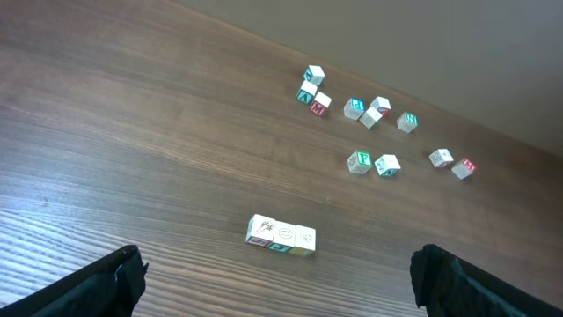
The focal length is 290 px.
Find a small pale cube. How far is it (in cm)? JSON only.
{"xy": [260, 224], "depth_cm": 36.9}
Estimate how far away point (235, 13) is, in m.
0.61
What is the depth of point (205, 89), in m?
0.50
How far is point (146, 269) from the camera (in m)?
0.33
